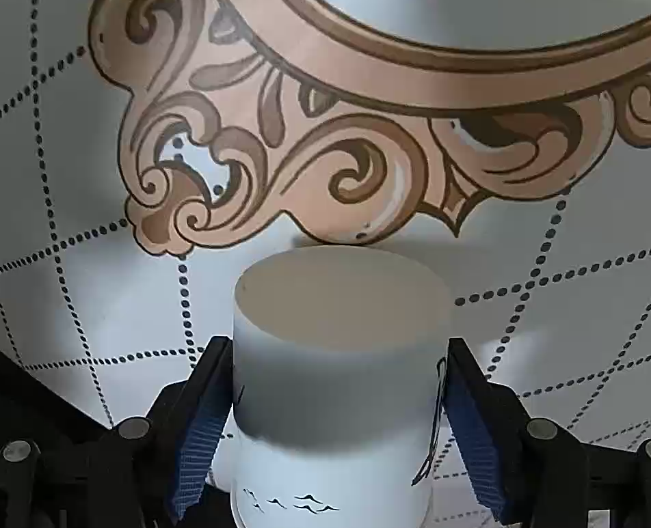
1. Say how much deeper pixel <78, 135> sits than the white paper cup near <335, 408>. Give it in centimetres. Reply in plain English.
It's 4.0 centimeters farther away.
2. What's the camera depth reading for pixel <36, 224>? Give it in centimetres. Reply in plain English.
15.3 centimeters or so.
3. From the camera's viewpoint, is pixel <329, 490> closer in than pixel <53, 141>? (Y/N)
Y
